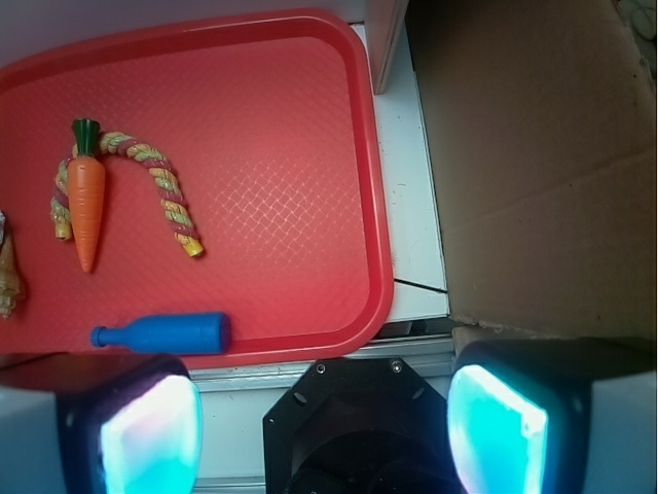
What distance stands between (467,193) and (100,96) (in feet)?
1.11

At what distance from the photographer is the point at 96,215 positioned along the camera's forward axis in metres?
0.29

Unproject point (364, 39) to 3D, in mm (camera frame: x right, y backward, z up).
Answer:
(48, -307, 197)

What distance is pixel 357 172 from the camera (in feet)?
0.97

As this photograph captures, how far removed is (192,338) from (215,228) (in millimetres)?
94

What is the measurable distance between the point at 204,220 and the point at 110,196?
0.09 metres

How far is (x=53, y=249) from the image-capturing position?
0.30m

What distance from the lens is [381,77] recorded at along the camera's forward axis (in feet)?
0.92

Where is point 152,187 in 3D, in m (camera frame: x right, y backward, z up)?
(-0.143, -0.299, 0.057)

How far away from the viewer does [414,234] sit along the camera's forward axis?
29.2 centimetres

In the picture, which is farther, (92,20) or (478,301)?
(92,20)

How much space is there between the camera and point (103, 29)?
11.72 inches

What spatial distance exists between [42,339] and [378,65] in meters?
0.38

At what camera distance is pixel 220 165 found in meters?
0.30

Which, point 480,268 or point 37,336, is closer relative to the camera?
point 480,268

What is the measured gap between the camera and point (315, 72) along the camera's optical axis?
0.31 meters

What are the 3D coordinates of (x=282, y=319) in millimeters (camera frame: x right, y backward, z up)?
(-26, -286, -57)

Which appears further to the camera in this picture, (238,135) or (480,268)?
(238,135)

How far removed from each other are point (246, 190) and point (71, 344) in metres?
0.21

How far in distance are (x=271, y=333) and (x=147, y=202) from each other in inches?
6.32

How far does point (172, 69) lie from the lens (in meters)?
0.31
